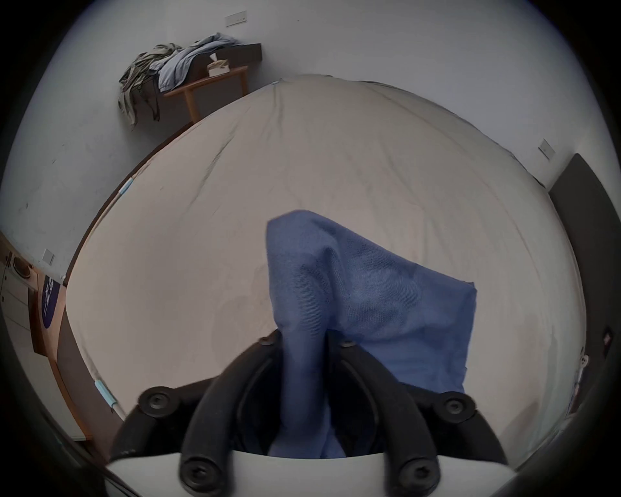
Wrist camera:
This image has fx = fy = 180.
In camera coordinates, pixel (277, 92) has a depth of 54 cm.
The camera depth at pixel (167, 195) is 26 cm.
Pixel (212, 362) is at a depth of 15 cm.
The distance from the camera to pixel (225, 138) is 35 cm.
